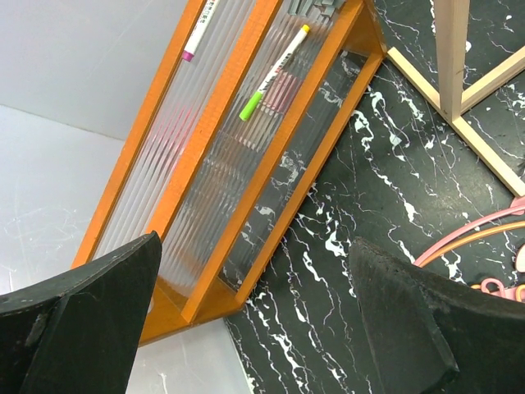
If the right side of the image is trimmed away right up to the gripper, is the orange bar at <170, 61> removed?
no

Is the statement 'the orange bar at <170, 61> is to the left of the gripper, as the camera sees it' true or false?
true

